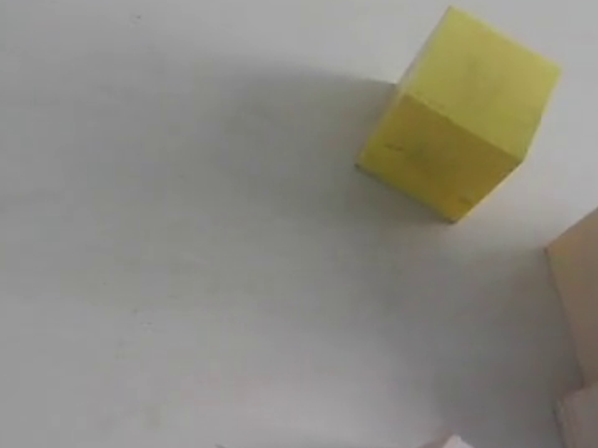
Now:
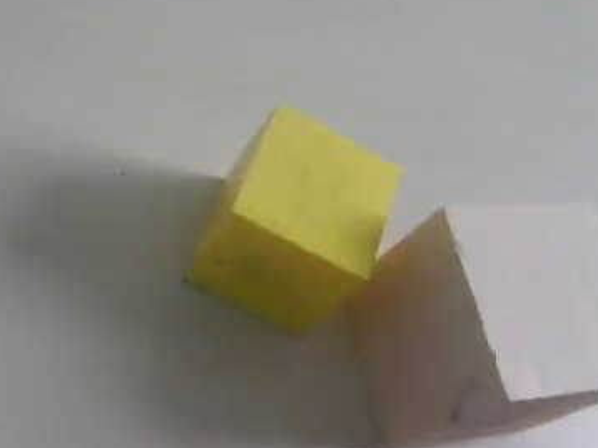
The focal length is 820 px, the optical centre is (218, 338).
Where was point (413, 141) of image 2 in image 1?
[580, 58]
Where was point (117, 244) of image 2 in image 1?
[301, 134]
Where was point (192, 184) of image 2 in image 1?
[368, 87]
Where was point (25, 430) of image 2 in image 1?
[220, 273]
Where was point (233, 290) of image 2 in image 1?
[399, 174]
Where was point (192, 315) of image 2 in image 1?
[362, 196]
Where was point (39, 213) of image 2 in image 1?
[237, 104]
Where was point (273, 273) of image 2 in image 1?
[436, 155]
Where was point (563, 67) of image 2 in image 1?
out of view
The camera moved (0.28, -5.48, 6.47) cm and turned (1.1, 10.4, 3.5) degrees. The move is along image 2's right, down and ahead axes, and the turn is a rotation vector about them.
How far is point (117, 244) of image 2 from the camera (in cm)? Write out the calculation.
Match in image 1: (301, 134)
Lens distortion: small
Without the rotation = (301, 134) rotated by (-1.1, -10.4, -3.5) degrees = (140, 151)
Shift in y = 151 - 244 = -93 px
Pixels from centre = 151 - 338 = -187 px
Depth = (focal length * move down - pixels from centre * move ahead) / shift = (820 * (-5.48) - (-187) * 6.47) / (-93) = (-4493.6 - (-1209.89)) / (-93) = -3283.71 / (-93) = 35.3 cm
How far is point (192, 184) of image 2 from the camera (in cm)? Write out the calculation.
Match in image 1: (368, 87)
Lens distortion: small
Without the rotation = (368, 87) rotated by (-1.1, -10.4, -3.5) degrees = (202, 104)
Shift in y = 104 - 184 = -80 px
Pixels from centre = 104 - 338 = -234 px
Depth = (focal length * move down - pixels from centre * move ahead) / shift = (820 * (-5.48) - (-234) * 6.47) / (-80) = (-4493.6 - (-1513.98)) / (-80) = -2979.62 / (-80) = 37.2 cm
